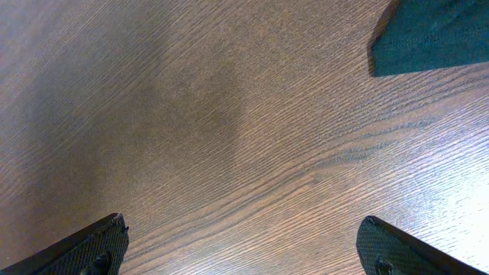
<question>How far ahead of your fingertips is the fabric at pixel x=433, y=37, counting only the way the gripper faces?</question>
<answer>0.125 m</answer>
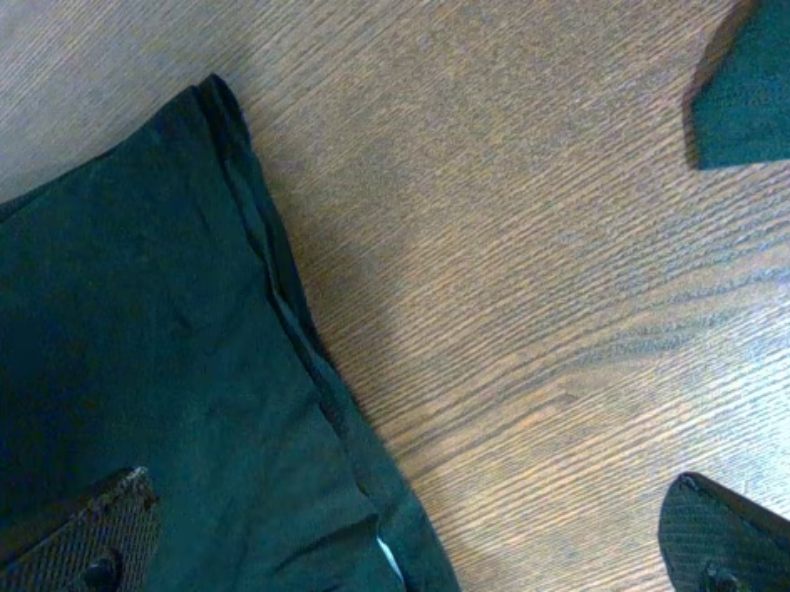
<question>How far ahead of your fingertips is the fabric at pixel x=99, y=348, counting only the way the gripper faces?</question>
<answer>0.172 m</answer>
